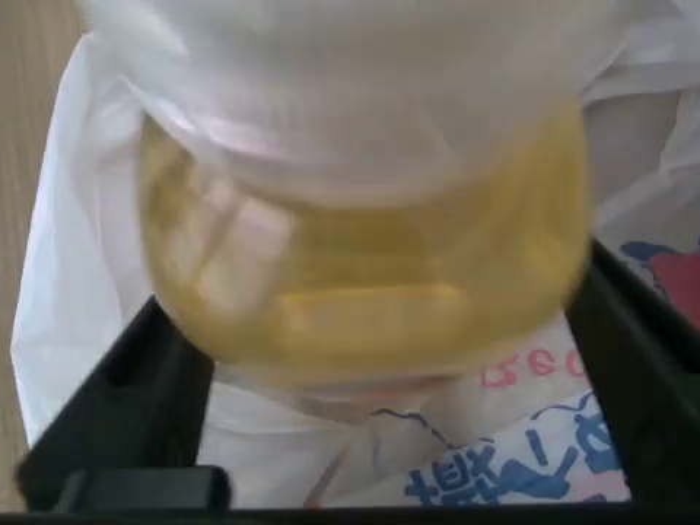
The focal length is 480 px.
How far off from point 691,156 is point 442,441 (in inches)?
6.51

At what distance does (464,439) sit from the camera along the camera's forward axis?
166 millimetres

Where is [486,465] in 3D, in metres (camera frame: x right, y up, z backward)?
(0.045, -0.067, -0.158)

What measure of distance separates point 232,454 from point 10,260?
0.16 metres

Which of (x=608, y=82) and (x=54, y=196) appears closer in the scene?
(x=54, y=196)

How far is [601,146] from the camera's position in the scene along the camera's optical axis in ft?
0.71

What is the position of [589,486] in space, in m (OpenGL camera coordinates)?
(0.072, -0.068, -0.144)

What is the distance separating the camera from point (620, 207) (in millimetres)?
203

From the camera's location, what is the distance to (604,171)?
0.696 feet

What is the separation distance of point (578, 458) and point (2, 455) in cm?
21.3

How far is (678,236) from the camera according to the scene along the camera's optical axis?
0.20 m

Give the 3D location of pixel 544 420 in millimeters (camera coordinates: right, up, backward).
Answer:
(67, -55, -165)

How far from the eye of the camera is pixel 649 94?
22.3 cm

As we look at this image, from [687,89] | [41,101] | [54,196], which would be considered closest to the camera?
[54,196]

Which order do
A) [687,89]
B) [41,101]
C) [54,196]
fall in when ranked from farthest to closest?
[41,101] → [687,89] → [54,196]

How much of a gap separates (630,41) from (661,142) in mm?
47

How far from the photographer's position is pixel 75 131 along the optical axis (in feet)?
0.55

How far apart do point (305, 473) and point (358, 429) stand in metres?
0.02

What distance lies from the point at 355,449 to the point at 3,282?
0.19m

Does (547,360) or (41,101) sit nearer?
(547,360)

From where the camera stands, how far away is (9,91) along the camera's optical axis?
0.31 m

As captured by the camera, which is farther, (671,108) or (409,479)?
(671,108)

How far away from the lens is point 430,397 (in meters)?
0.17
